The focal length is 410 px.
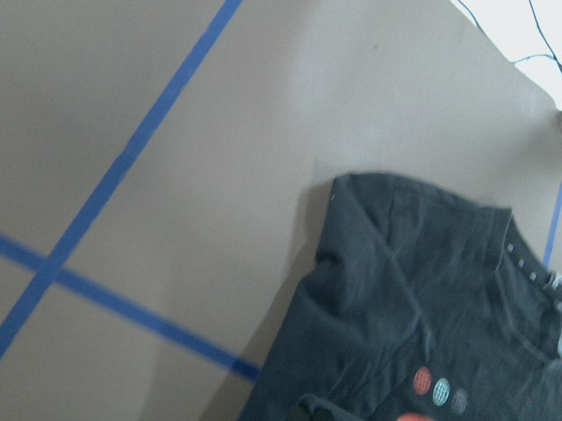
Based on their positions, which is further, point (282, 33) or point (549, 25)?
point (549, 25)

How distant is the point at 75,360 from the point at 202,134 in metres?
0.160

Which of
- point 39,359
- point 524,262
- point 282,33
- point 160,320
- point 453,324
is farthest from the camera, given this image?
point 524,262

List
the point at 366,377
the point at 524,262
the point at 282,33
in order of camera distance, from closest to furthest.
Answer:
the point at 366,377
the point at 282,33
the point at 524,262

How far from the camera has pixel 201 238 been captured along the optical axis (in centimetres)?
27.2

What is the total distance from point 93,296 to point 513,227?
376 millimetres

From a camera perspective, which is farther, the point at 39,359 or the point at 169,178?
the point at 169,178

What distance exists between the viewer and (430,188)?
36.8cm

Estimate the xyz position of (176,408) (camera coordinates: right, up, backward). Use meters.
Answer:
(-0.064, -0.120, -0.249)

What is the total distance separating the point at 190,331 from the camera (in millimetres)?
260

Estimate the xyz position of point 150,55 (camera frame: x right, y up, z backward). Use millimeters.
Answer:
(-88, 106, -276)

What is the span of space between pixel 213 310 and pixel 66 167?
0.416 ft

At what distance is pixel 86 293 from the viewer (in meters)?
0.237

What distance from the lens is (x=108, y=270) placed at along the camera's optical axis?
24.5 centimetres

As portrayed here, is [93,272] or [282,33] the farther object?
[282,33]

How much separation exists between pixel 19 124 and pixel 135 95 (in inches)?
2.74

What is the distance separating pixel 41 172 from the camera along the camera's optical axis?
0.237 metres

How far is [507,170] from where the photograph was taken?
0.422 m

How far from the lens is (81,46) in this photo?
0.257 meters

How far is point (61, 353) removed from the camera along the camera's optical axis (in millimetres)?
227

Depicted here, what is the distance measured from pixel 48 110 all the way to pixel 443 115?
0.331 metres

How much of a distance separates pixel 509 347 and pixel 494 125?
0.222 m

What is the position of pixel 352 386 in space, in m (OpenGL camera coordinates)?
(0.050, -0.123, -0.289)
